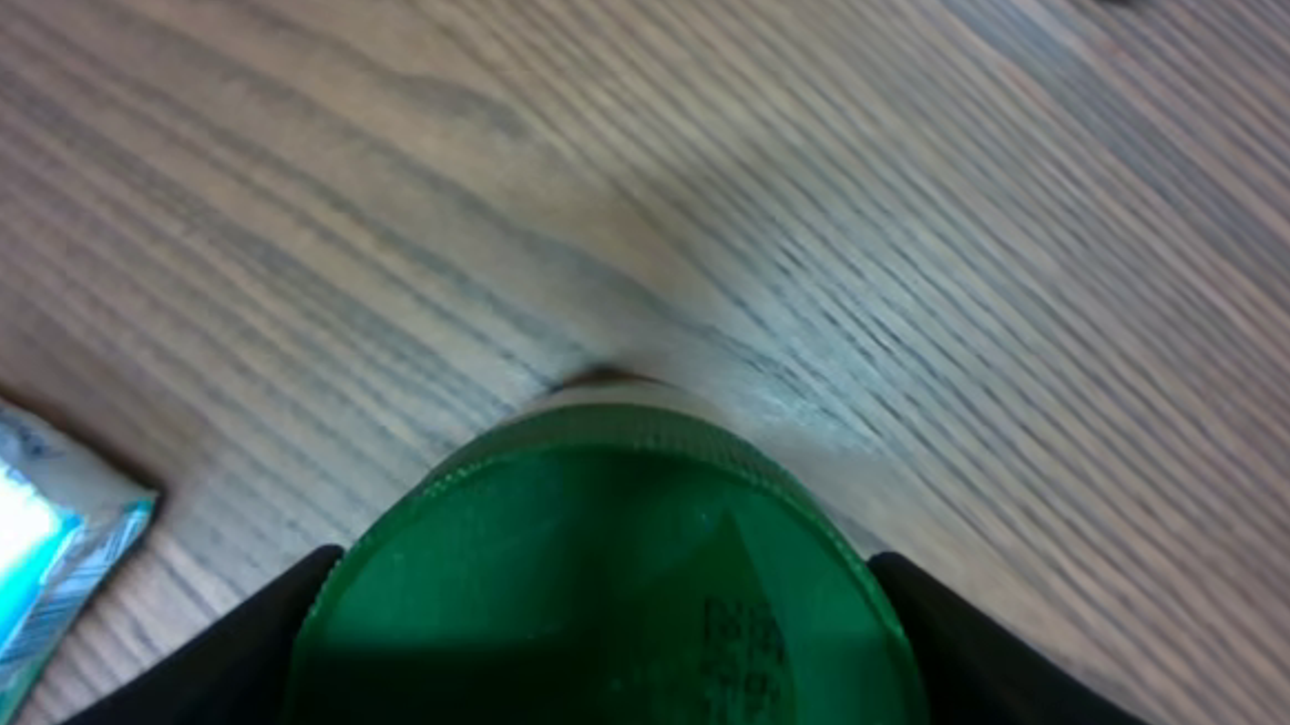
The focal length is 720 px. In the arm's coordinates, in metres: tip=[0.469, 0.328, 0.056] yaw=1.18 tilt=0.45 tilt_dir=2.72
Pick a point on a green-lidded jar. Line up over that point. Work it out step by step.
Green-lidded jar: at (606, 579)
Going straight down, the gripper lands at: (626, 589)
Error right in the image ≈ -0.002 m
Error up in the image ≈ 0.009 m
Image right, in the arm's axes = (cos(yaw), sin(yaw)) = (cos(1.18), sin(1.18)) = (0.381, 0.925)
Image up, in the arm's axes = (-sin(yaw), cos(yaw)) = (-0.925, 0.381)
Move = error right * image right + error up * image up = -0.002 * (0.381, 0.925) + 0.009 * (-0.925, 0.381) = (-0.009, 0.002) m
New position = tip + move = (0.469, 0.328) + (-0.009, 0.002) = (0.460, 0.330) m
Length of the move = sqrt((-0.009)^2 + 0.002^2) = 0.009 m
Already lined up (within 0.02 m)? 0.009 < 0.02, so yes
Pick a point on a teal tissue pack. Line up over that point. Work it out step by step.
Teal tissue pack: at (36, 515)
Going straight down, the gripper lands at: (626, 589)
Error right in the image ≈ -0.107 m
Error up in the image ≈ 0.000 m
Image right, in the arm's axes = (cos(yaw), sin(yaw)) = (cos(1.18), sin(1.18)) = (0.381, 0.925)
Image up, in the arm's axes = (-sin(yaw), cos(yaw)) = (-0.925, 0.381)
Move = error right * image right + error up * image up = -0.107 * (0.381, 0.925) + 0.000 * (-0.925, 0.381) = (-0.041, -0.099) m
New position = tip + move = (0.469, 0.328) + (-0.041, -0.099) = (0.428, 0.229) m
Length of the move = sqrt((-0.041)^2 + (-0.099)^2) = 0.107 m
Already lined up (within 0.02 m)? 0.107 >= 0.02, so no
